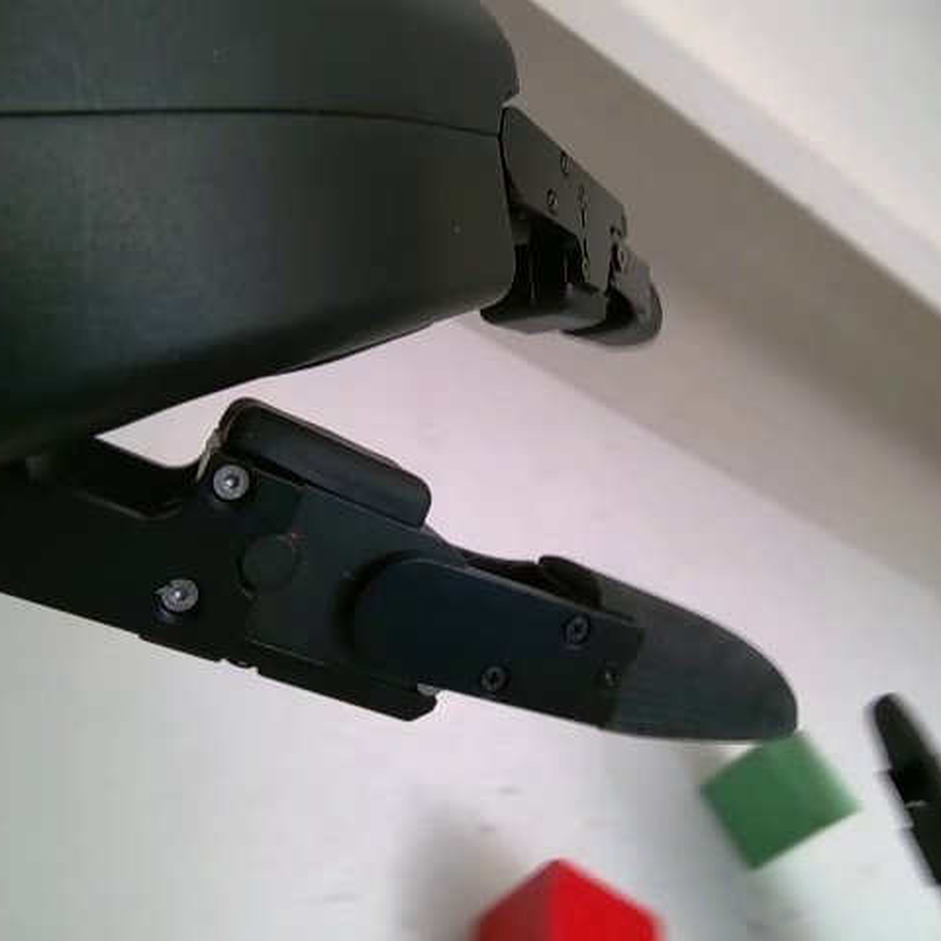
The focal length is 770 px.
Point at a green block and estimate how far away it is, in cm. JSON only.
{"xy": [777, 800], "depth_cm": 34.4}
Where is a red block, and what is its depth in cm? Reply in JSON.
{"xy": [569, 910], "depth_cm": 22.9}
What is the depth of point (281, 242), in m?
0.059
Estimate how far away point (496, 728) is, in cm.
32.7
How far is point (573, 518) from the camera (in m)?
0.453
